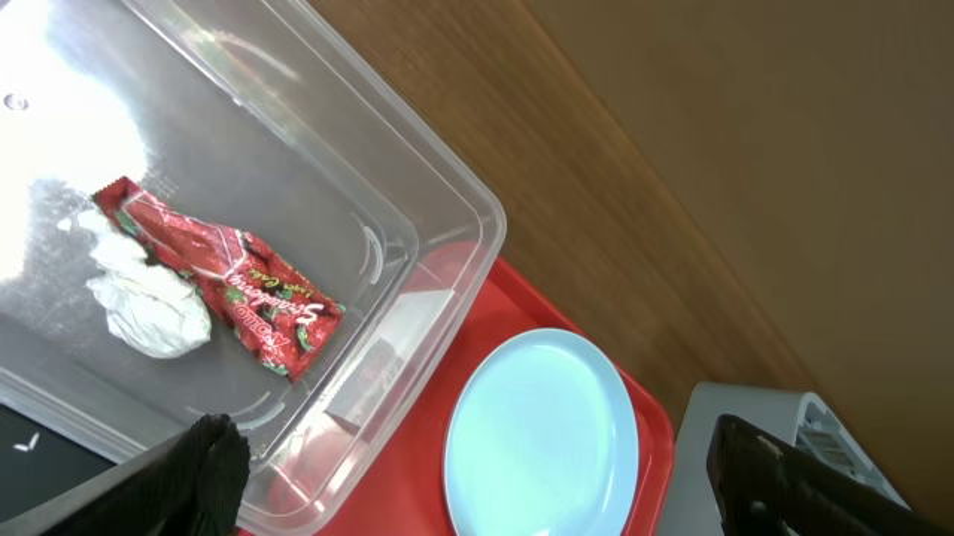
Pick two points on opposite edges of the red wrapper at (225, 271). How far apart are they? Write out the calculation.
Actual span: about 13.5 cm
Opposite edges: (116, 181), (319, 349)
Apparent span = sqrt((319 - 116)^2 + (349 - 181)^2) = 264 px
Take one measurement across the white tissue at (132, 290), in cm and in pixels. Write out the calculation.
Actual span: about 3.3 cm
Opposite edges: (107, 322), (153, 265)
Apparent span = sqrt((153 - 107)^2 + (322 - 265)^2) = 73 px
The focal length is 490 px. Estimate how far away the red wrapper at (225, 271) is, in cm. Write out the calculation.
Depth = focal length * actual span / apparent span = 490 * 13.5 / 264 = 25.1 cm
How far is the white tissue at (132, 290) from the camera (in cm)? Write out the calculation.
Depth = focal length * actual span / apparent span = 490 * 3.3 / 73 = 22.2 cm
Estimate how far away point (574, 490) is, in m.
0.385
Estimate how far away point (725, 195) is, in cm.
50.8
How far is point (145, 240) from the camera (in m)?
0.239
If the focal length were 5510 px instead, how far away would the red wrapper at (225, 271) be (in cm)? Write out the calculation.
Depth = focal length * actual span / apparent span = 5510 * 13.5 / 264 = 281.8 cm
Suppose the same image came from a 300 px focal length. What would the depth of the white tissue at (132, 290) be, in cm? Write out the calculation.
Depth = focal length * actual span / apparent span = 300 * 3.3 / 73 = 13.6 cm
